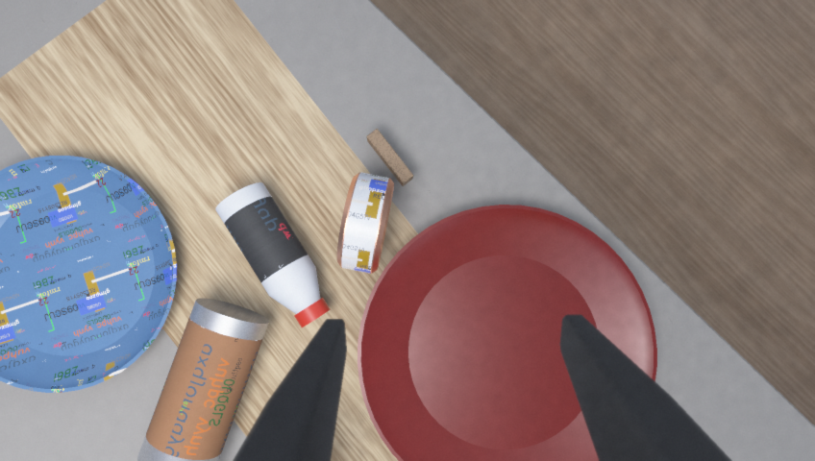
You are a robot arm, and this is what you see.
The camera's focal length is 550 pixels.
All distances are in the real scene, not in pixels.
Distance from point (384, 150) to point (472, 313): 173 millimeters
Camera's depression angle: 87°
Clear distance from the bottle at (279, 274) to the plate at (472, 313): 30 millimeters
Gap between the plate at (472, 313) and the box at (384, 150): 46 millimeters
